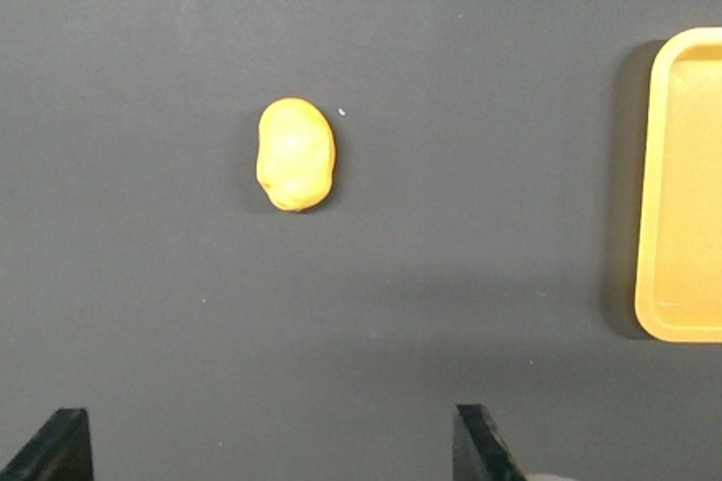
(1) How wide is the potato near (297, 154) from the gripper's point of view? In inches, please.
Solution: Edge to edge, the potato near (297, 154) spans 2.6 in.
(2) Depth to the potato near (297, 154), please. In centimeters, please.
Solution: The potato near (297, 154) has a depth from the camera of 50.4 cm.
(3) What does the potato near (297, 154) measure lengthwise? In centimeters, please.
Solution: Based on the photo, the length of the potato near (297, 154) is estimated at 9.3 cm.
